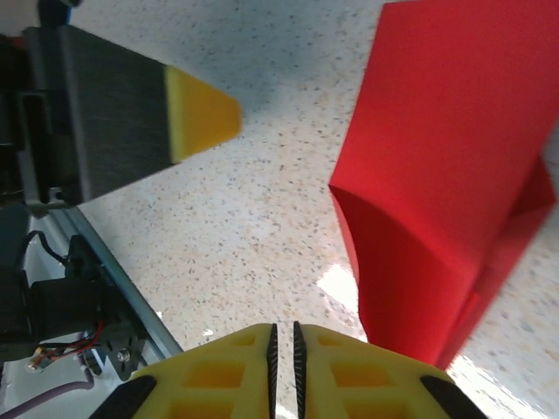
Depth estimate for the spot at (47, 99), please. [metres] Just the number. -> 0.119
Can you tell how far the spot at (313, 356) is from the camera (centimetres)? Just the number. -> 6.9
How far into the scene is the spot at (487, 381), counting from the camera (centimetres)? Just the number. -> 15.0
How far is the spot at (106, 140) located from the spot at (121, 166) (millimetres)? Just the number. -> 10
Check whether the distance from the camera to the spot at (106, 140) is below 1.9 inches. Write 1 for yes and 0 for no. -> 0
